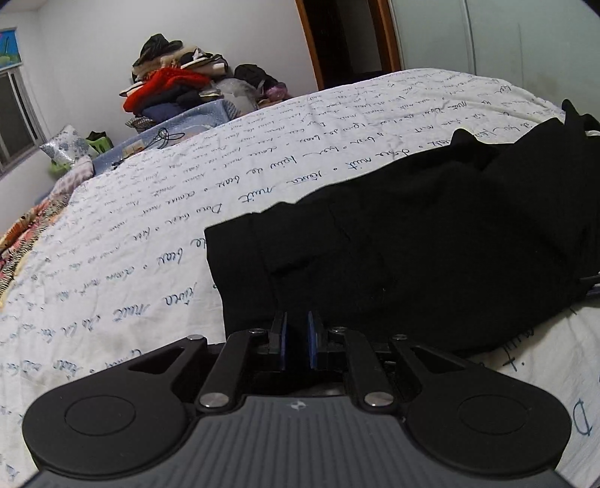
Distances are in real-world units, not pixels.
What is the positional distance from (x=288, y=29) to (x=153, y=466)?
115.85 inches

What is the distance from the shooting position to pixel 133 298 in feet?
0.795

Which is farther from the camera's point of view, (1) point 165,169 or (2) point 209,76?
(2) point 209,76

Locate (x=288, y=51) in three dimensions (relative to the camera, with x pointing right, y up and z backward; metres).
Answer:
(-0.098, 1.906, -2.203)

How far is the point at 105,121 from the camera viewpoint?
84.33 inches

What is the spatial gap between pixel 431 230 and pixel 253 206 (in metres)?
0.197

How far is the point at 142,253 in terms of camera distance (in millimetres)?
298

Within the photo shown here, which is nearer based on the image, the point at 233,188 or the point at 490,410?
the point at 490,410

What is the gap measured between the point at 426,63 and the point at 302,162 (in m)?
1.408

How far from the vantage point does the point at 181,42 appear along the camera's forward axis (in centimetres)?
186.4

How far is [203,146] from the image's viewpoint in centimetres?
58.1

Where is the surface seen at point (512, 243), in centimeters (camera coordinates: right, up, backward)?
(14.4, 0.5, -15.0)

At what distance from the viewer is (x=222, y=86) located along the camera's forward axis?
198.1 cm

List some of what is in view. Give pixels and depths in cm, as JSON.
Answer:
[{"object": "white bedsheet", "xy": [113, 240], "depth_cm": 34.9}]

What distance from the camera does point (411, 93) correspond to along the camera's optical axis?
0.533 m

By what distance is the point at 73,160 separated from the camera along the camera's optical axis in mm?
1736

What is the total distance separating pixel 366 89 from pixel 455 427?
777 millimetres

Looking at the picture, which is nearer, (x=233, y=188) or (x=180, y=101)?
(x=233, y=188)
